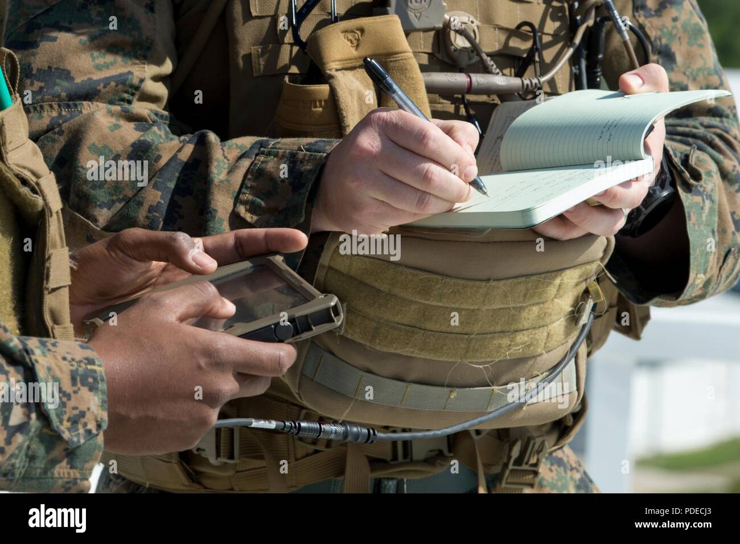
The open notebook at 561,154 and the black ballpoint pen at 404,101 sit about 0.118 metres from each other.
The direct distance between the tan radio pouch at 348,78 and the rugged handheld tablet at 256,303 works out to 0.229 metres.
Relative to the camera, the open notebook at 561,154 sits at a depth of 0.910 metres.
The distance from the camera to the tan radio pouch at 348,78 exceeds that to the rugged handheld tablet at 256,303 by 0.142 metres.
